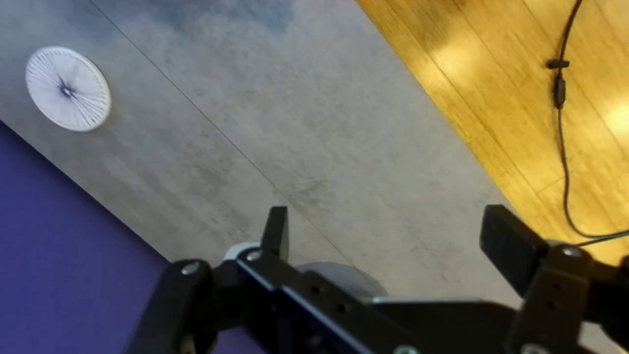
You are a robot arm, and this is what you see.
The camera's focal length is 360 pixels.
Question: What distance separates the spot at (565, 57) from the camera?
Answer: 108 centimetres.

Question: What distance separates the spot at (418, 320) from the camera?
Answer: 9 centimetres.

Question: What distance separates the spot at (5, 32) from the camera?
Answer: 44 centimetres.

